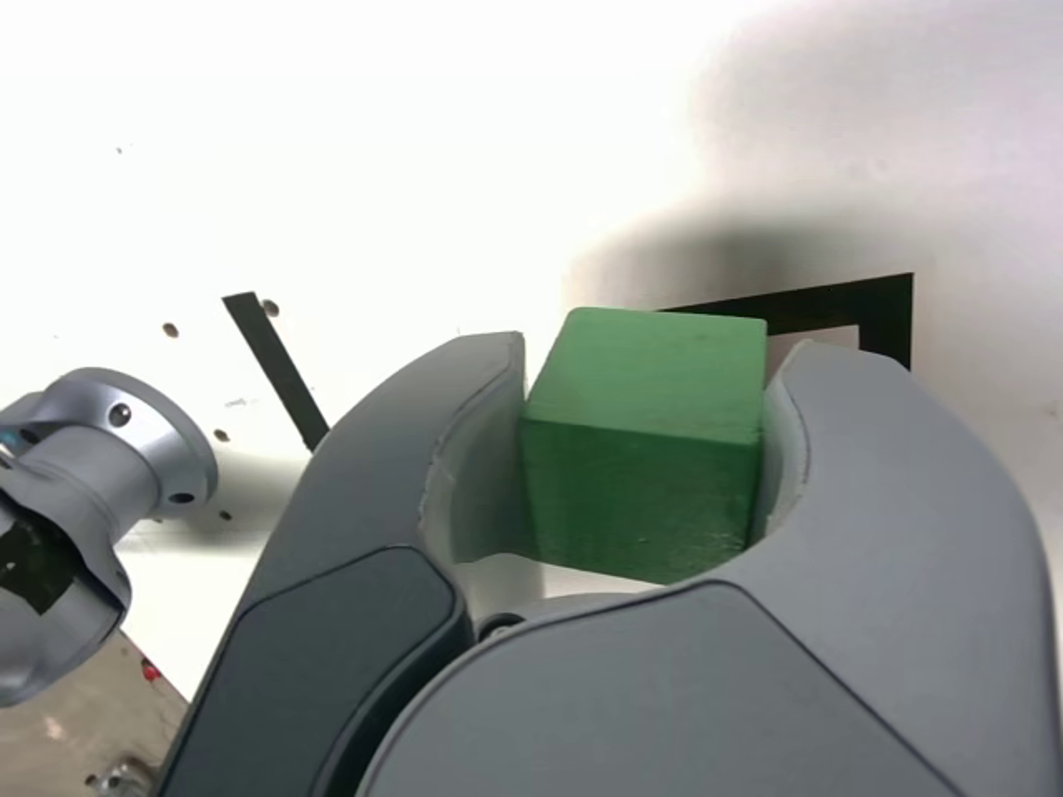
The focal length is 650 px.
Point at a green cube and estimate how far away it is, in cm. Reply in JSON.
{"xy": [640, 424], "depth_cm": 10.1}
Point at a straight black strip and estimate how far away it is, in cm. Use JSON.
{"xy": [256, 327], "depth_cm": 31.1}
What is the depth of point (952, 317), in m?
0.233
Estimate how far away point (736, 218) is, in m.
0.231
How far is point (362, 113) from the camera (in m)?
0.240
